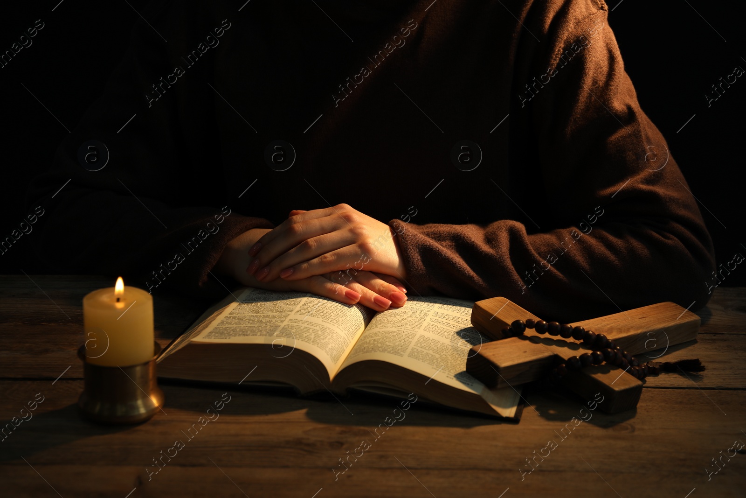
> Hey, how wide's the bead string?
2.9 cm
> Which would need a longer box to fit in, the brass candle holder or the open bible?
the open bible
